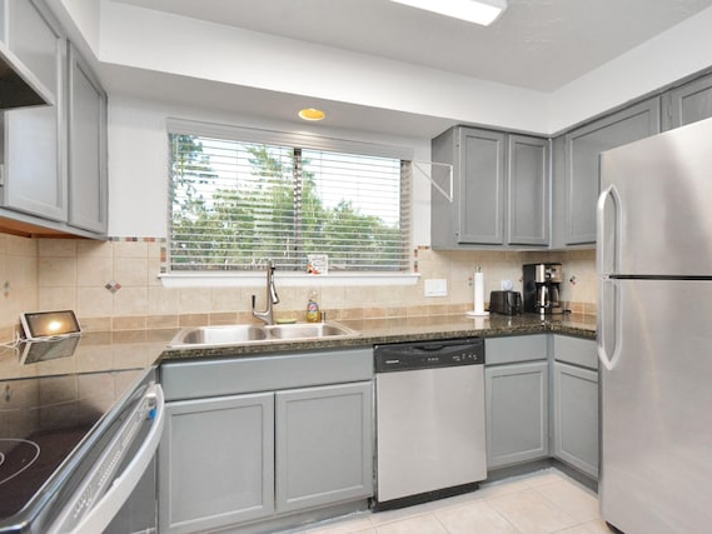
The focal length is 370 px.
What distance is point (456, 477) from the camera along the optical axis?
1.98m

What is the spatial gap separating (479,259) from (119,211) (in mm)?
2375

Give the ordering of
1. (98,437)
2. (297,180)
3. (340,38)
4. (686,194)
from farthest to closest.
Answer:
(297,180)
(340,38)
(686,194)
(98,437)

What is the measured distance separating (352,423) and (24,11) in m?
1.98

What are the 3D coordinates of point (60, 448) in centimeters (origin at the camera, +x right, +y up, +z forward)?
(-55, -34, 71)

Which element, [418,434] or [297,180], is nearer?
[418,434]

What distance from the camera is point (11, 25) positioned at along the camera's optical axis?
44.4 inches

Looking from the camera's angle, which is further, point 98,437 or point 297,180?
point 297,180

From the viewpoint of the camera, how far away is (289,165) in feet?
7.96

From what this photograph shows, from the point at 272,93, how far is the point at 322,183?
26.5 inches

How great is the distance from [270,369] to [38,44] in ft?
4.80

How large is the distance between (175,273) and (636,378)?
7.65ft

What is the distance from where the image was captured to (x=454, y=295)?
2740 millimetres

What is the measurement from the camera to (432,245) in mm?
2683

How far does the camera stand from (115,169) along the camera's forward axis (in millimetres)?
2075

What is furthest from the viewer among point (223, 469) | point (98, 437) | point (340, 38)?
point (340, 38)

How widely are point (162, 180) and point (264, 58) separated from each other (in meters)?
0.89

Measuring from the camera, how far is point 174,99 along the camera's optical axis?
2.10 metres

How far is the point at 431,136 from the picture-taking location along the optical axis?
266cm

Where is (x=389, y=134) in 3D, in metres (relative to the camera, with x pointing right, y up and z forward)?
(0.24, 0.94, 2.62)

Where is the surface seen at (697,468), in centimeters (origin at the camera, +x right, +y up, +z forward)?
(124, -73, 133)

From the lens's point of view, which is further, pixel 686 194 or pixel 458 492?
pixel 458 492

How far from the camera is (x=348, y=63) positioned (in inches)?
81.7
